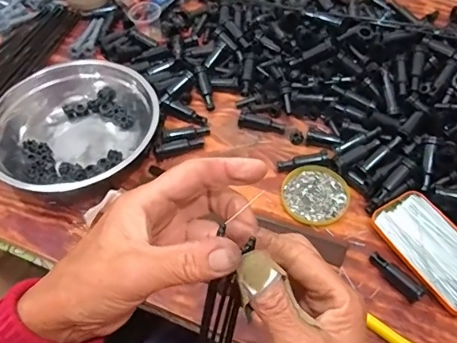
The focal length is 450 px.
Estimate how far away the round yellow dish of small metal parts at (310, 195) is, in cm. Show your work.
Edges: (280, 195), (349, 195)
Real span ≈ 8.8 cm
Apparent span = 349 - 280 = 69 px
Distance from the camera = focal length · real span / apparent span = 450 · 8.8 / 69 = 57.4 cm
